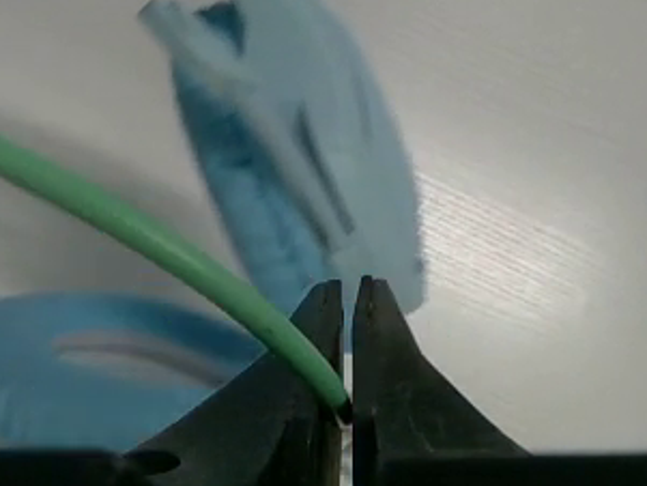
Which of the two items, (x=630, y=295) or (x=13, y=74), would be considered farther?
(x=630, y=295)

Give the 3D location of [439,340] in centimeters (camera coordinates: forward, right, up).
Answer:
(43.8, 6.0, -5.0)

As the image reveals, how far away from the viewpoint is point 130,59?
0.431 metres

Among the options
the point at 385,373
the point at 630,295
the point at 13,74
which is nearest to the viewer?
the point at 385,373

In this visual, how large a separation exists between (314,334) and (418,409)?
1.22 inches

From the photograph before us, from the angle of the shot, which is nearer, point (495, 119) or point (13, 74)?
point (13, 74)

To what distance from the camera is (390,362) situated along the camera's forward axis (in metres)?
0.103

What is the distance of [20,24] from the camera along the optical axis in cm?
42.4

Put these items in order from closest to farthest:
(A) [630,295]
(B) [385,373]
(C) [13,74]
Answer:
(B) [385,373] < (C) [13,74] < (A) [630,295]

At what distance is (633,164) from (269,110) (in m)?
0.320

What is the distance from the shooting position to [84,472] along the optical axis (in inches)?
1.36

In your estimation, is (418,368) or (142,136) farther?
(142,136)

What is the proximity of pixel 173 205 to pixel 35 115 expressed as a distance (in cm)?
7.9

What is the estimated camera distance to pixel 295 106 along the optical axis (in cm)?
21.3

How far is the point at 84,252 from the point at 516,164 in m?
0.228

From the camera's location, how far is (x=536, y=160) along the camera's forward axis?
1.511ft

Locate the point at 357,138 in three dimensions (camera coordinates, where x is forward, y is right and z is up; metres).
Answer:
(0.219, 0.009, 0.027)

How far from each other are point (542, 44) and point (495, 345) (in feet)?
0.565

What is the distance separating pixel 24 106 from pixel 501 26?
0.256m

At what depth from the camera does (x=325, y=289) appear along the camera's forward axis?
14.0 cm

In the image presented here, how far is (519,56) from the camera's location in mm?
467

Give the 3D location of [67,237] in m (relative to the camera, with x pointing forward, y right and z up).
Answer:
(0.415, -0.121, 0.003)

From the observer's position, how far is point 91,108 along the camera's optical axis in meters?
0.425
